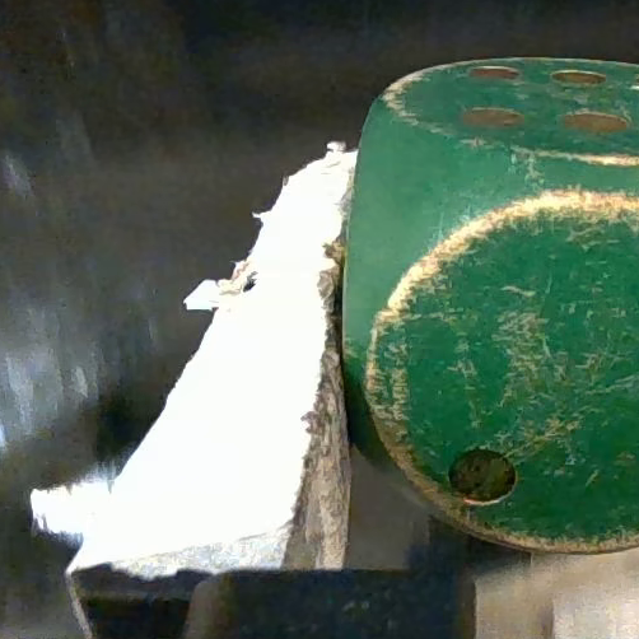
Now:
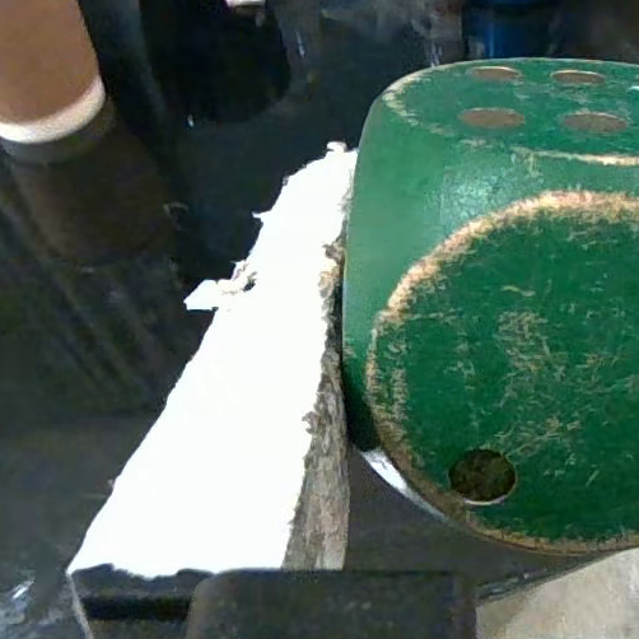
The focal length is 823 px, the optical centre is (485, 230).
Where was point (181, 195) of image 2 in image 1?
[85, 41]
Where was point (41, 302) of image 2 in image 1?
out of view
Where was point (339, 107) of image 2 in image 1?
out of view
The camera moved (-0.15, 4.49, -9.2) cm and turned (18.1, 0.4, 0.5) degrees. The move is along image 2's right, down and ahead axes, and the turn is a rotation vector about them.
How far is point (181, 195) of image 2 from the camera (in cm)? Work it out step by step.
In image 1: (85, 41)
Lens distortion: small
With the camera's turn undone = (85, 41) rotated by (-18.1, -0.4, -0.5) degrees = (86, 308)
Shift in y = 308 - 195 = 113 px
Pixels from centre = 308 - 230 = 78 px
Depth = (focal length × move down - pixels from centre × move ahead) / shift = (823 × 4.49 - 78 × (-9.2)) / 113 = (3695.27 - (-717.6)) / 113 = 4412.87 / 113 = 39.1 cm
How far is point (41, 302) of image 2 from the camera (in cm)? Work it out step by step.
In image 1: out of view, so can't triangulate
Depth ≈ 35.5 cm
